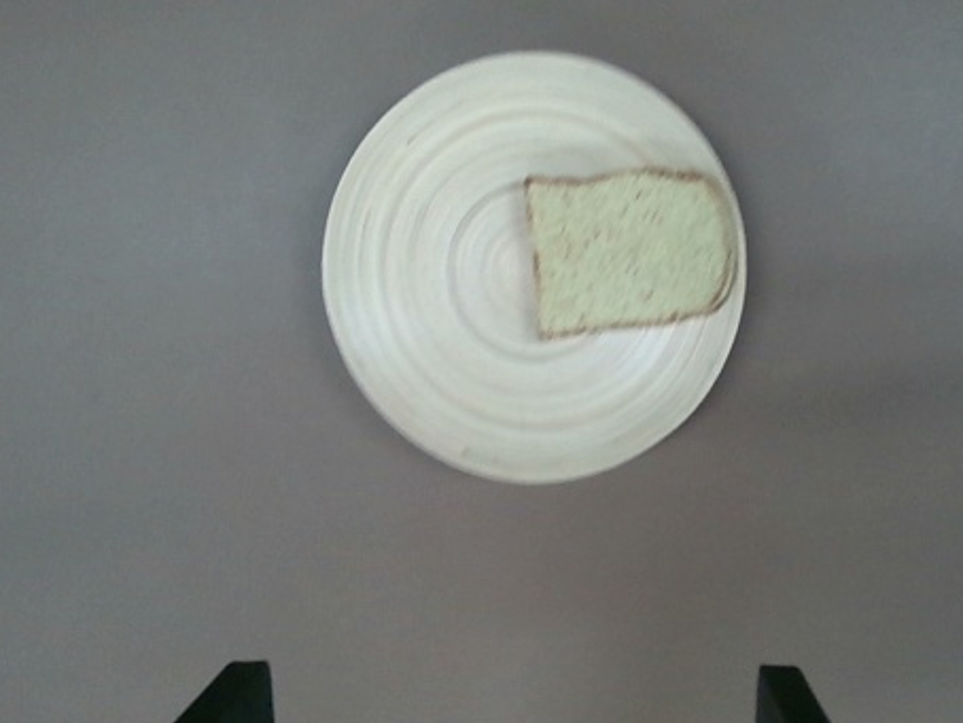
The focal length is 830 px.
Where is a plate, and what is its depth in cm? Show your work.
Location: (429, 297)
Edge pixels: (534, 51), (534, 482)
Size in pixels = 482 - 51 = 431 px
Real size ≈ 31.3 cm
Distance from the camera = focal length * real size / size in pixels = 830 * 31.3 / 431 = 60.3 cm
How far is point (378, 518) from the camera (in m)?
0.667
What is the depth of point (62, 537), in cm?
66.9
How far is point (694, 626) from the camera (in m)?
0.683
